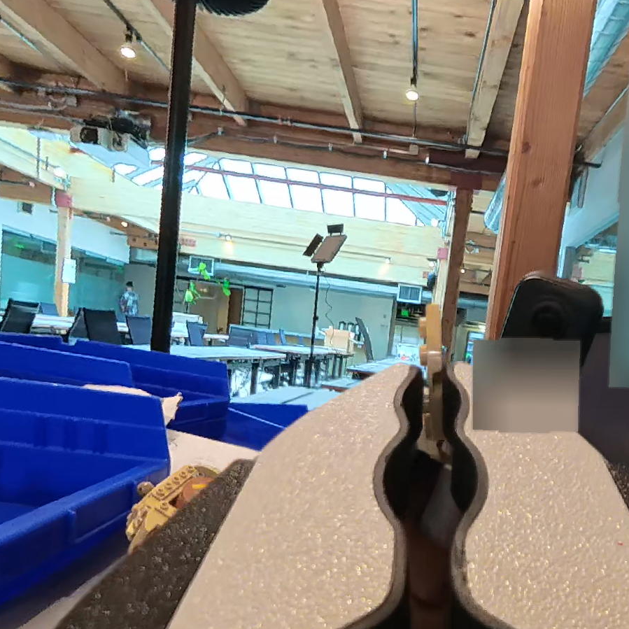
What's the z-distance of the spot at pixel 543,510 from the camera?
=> ~3.0 in
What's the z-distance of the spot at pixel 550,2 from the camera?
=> ~68.5 in
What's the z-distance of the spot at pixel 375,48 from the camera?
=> ~201.7 in
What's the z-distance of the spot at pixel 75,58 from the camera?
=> ~237.0 in
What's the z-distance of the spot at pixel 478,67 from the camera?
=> ~197.3 in
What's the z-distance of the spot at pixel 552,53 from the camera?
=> ~68.0 in
